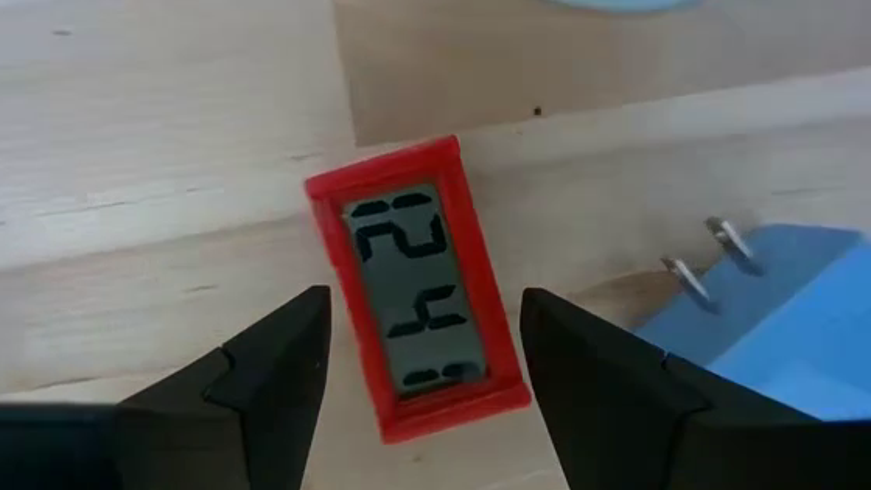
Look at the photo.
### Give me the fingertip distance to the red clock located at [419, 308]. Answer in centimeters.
0.5 cm from the fingertips.

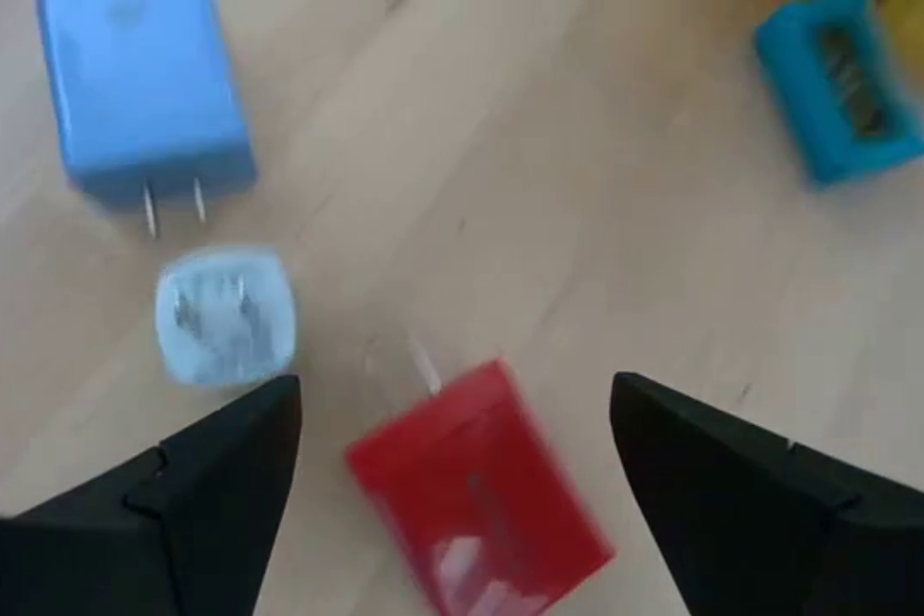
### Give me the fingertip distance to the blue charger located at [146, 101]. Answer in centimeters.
10.8 cm from the fingertips.

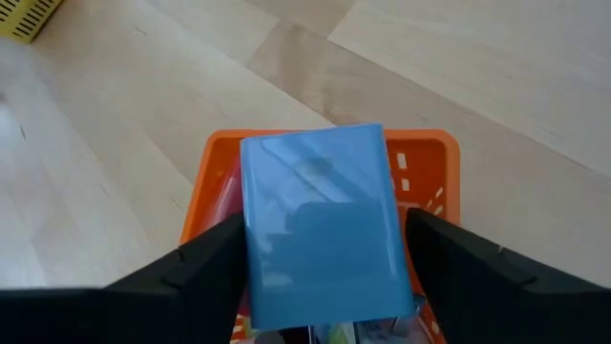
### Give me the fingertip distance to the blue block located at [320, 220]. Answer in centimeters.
2.4 cm from the fingertips.

